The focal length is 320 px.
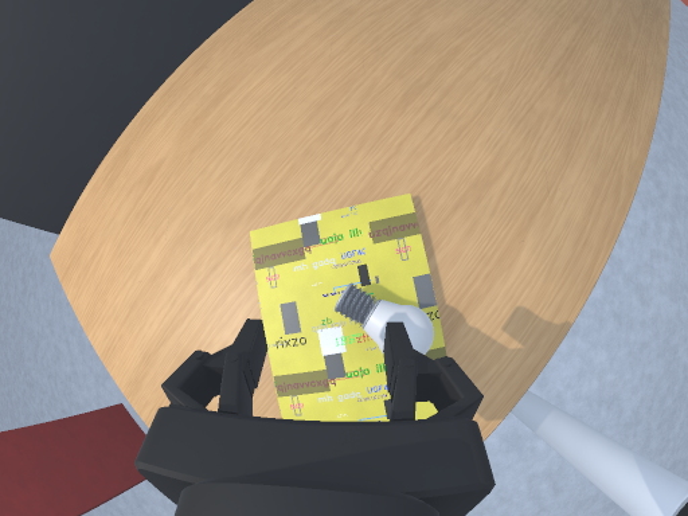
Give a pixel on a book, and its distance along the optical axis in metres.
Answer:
(308, 290), 0.263 metres

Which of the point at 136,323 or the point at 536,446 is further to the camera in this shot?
the point at 536,446

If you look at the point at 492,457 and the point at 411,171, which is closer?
the point at 411,171

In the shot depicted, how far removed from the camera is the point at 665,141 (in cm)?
102.3

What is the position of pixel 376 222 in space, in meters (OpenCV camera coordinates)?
(0.028, -0.030, 0.263)

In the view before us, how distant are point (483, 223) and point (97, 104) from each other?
0.56 m

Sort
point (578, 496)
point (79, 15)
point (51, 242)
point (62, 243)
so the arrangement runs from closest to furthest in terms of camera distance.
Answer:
point (79, 15), point (62, 243), point (578, 496), point (51, 242)

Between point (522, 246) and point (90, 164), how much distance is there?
2.092ft

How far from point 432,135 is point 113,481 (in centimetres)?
155.6

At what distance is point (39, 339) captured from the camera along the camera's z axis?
56.16 inches

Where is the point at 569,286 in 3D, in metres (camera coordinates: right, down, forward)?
(0.207, 0.027, 0.239)

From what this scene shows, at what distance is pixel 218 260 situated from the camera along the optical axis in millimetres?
293

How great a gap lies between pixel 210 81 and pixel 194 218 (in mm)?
188

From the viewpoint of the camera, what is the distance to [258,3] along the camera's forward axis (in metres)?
0.35

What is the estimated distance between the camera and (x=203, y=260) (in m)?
0.30

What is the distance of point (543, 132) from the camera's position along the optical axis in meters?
0.26

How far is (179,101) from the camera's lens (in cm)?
34.0

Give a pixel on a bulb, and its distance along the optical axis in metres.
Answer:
(383, 313), 0.216 metres

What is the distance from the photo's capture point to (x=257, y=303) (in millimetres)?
280
